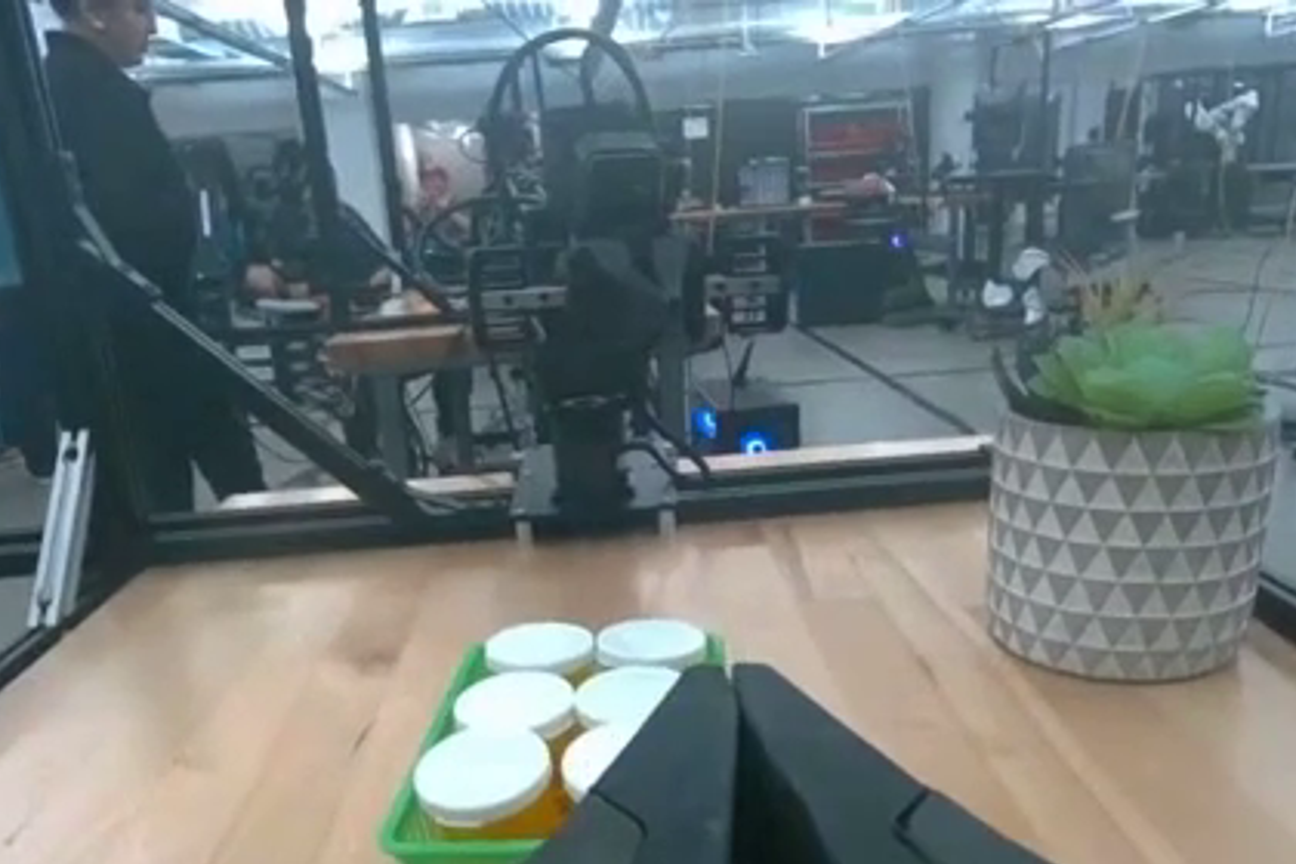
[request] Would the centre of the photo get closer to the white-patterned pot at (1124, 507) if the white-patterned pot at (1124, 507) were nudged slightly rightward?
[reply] no
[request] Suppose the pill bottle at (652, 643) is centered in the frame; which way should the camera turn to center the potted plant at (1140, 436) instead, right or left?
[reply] right
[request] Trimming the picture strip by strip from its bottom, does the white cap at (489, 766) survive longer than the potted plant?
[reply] no
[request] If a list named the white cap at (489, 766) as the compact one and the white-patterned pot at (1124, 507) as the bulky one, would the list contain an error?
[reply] no
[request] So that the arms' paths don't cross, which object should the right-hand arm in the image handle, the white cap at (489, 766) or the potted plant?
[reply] the potted plant
